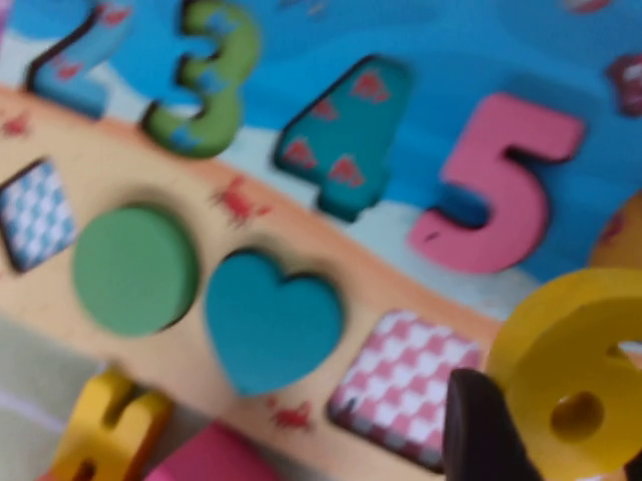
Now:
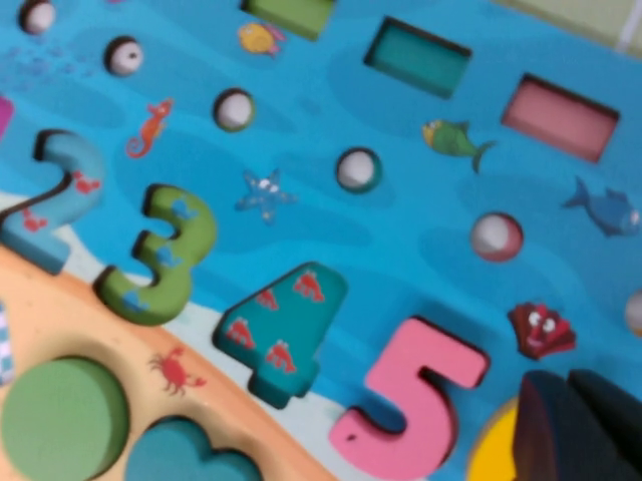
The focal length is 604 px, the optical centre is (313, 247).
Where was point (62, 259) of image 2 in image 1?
[102, 103]
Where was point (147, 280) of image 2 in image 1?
[194, 110]
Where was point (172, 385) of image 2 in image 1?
[236, 217]
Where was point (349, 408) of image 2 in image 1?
[427, 209]
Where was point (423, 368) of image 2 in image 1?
[509, 147]
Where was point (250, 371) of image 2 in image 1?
[316, 189]
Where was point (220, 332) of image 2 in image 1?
[279, 154]
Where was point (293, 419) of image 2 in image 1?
[366, 230]
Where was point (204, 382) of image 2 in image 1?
[268, 209]
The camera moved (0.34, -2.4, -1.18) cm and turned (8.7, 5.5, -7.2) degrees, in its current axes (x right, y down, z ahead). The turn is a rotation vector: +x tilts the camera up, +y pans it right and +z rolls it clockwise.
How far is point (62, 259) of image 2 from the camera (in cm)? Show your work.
Match in image 1: (102, 103)
Lens distortion: small
Without the rotation = (102, 103) rotated by (-8.7, -5.5, 7.2) degrees = (56, 165)
Shift in y = 165 - 259 = -94 px
Pixels from centre = 165 - 247 = -82 px
Depth = (focal length * move down - pixels from centre * move ahead) / shift = (604 * (-2.4) - (-82) * (-1.18)) / (-94) = (-1449.6 - 96.76) / (-94) = -1546.36 / (-94) = 16.5 cm
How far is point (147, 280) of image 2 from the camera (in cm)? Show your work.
Match in image 1: (194, 110)
Lens distortion: small
Without the rotation = (194, 110) rotated by (-8.7, -5.5, 7.2) degrees = (149, 184)
Shift in y = 184 - 280 = -96 px
Pixels from centre = 184 - 247 = -63 px
Depth = (focal length * move down - pixels from centre * move ahead) / shift = (604 * (-2.4) - (-63) * (-1.18)) / (-96) = (-1449.6 - 74.34) / (-96) = -1523.94 / (-96) = 15.9 cm
